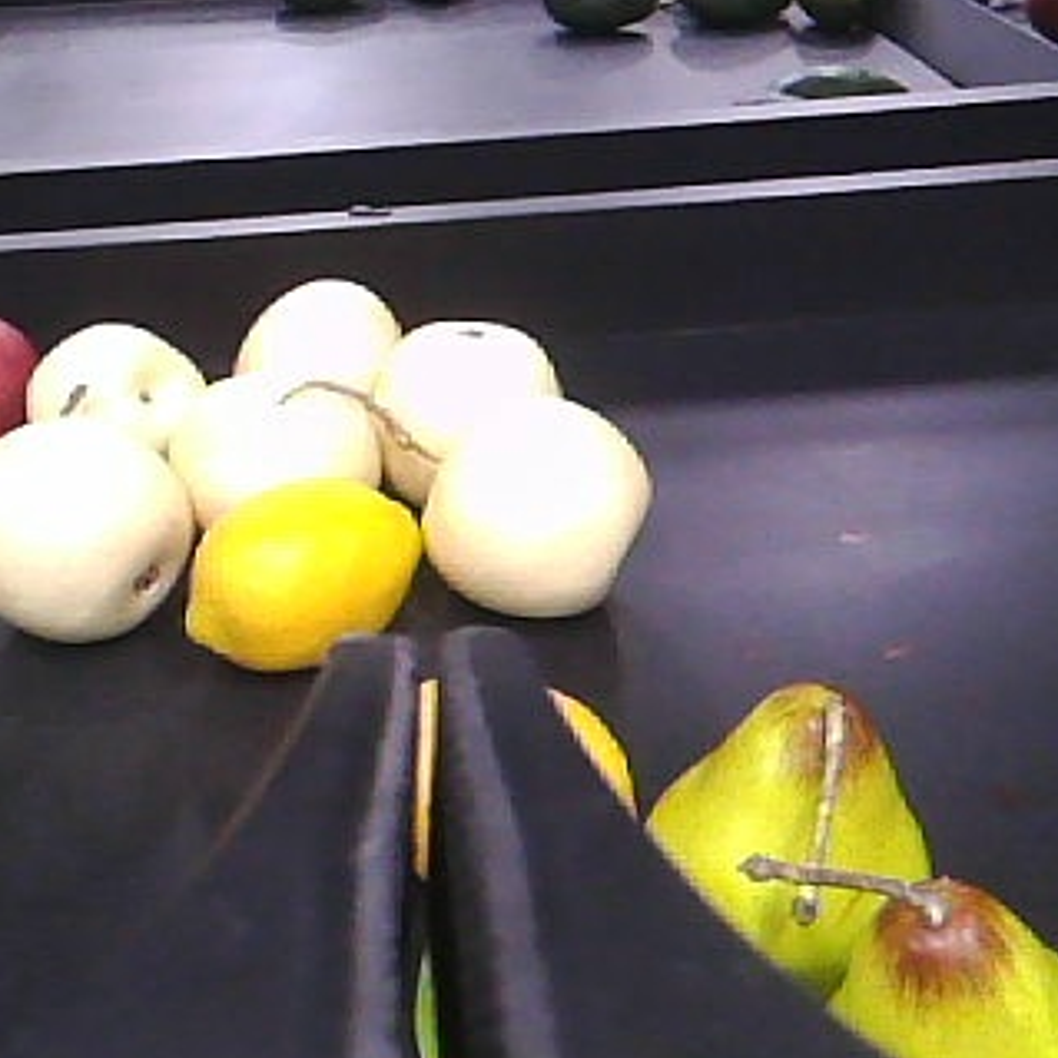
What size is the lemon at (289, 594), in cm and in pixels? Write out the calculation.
Real size ≈ 7.5 cm
Endpoints: (253, 667), (347, 481)
Size in pixels = √((347 - 253)² + (667 - 481)²) = 208 px
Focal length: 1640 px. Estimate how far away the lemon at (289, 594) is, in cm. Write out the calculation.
Depth = focal length · real size / size in pixels = 1640 · 7.5 / 208 = 59.1 cm
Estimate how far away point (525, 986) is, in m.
0.075
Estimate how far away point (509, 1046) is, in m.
0.072
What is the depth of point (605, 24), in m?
1.379
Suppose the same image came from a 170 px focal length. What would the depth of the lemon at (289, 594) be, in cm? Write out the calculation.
Depth = focal length · real size / size in pixels = 170 · 7.5 / 208 = 6.1 cm
